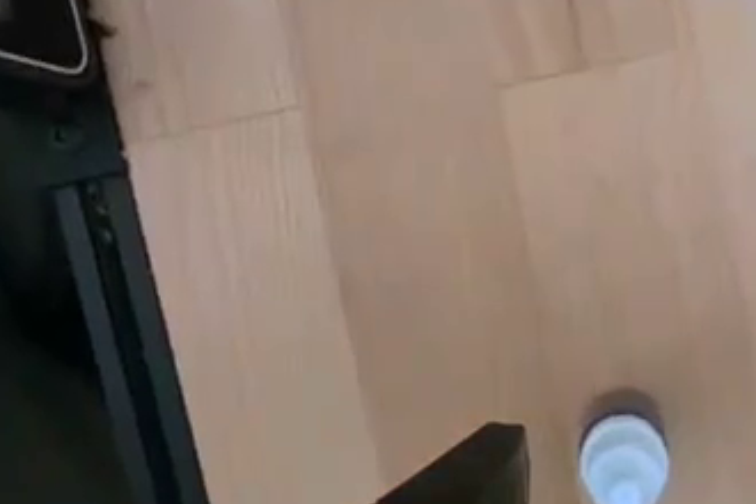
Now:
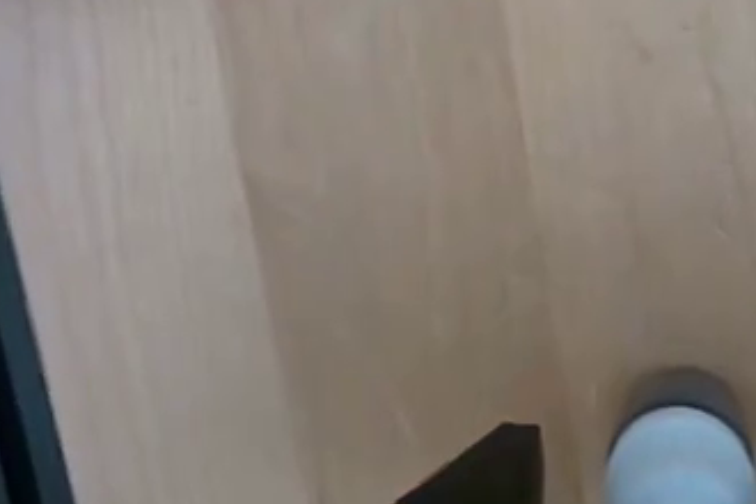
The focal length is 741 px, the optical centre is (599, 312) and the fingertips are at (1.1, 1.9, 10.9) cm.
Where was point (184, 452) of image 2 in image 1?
[287, 445]
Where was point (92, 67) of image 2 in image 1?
[226, 201]
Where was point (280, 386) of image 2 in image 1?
[359, 401]
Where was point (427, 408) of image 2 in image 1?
[462, 411]
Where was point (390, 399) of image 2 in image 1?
[437, 407]
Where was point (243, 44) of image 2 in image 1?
[337, 186]
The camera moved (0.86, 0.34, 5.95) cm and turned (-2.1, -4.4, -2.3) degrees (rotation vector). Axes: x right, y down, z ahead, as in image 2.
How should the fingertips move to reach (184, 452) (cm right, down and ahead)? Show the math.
In image 1: (287, 445)
Lens distortion: small
With the camera's turn undone = (287, 445) rotated by (2.1, 4.4, 2.3) degrees = (349, 403)
Shift in x = 349 - 184 = 165 px
Pixels from centre = 349 - 599 = -250 px
Depth = (focal length * move right - pixels from centre * move ahead) / shift = (741 * 0.86 - (-250) * 5.95) / 165 = (637.26 - (-1487.5)) / 165 = 2124.76 / 165 = 12.9 cm
Right of the camera = (x - centre x) * depth / focal length = (184 - 599) * 12.9 / 741 = -7.2 cm
Down from the camera = (y - centre y) * depth / focal length = (452 - 312) * 12.9 / 741 = 2.4 cm
Offset = (right, down, depth) - fingertips = (-7.2, 2.4, 12.9) - (1.1, 1.9, 10.9) = (-8.3, 0.5, 2.0) cm
Between the fingers? no
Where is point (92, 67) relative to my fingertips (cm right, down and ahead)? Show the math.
In image 1: (226, 201)
Lens distortion: small
With the camera's turn undone = (226, 201) rotated by (2.1, 4.4, 2.3) degrees = (298, 164)
Shift in x = 298 - 92 = 206 px
Pixels from centre = 298 - 599 = -301 px
Depth = (focal length * move right - pixels from centre * move ahead) / shift = (741 * 0.86 - (-301) * 5.95) / 206 = (637.26 - (-1790.95)) / 206 = 2428.21 / 206 = 11.8 cm
Right of the camera ≈ -8.2 cm
Down from the camera ≈ -4.0 cm
Offset = (right, down, depth) - fingertips = (-8.2, -4.0, 11.8) - (1.1, 1.9, 10.9) = (-9.3, -5.9, 0.9) cm
Between the fingers? no
